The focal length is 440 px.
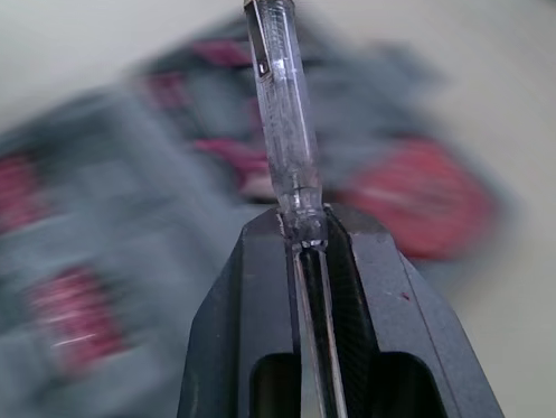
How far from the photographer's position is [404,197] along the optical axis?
21.6 cm

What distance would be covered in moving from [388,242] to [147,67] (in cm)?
22.1

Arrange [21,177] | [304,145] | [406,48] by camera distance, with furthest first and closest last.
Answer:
1. [406,48]
2. [21,177]
3. [304,145]

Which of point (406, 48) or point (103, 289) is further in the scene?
point (406, 48)

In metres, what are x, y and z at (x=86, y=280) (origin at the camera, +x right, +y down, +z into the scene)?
(-0.088, 0.033, 0.201)

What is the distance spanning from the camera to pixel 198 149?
0.752ft

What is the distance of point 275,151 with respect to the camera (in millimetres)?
102

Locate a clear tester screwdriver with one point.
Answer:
[283,105]

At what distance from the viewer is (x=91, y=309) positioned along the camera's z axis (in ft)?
0.638

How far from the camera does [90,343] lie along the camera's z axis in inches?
7.40

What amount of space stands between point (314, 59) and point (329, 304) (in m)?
0.209

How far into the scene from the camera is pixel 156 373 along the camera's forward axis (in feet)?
0.606

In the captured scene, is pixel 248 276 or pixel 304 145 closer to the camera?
pixel 248 276

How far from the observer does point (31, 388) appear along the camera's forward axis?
0.183 m

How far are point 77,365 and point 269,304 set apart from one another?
0.514ft

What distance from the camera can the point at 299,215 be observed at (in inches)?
3.71

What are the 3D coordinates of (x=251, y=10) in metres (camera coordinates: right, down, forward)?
(-0.007, -0.050, 0.109)

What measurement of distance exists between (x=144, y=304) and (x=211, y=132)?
9.6 cm
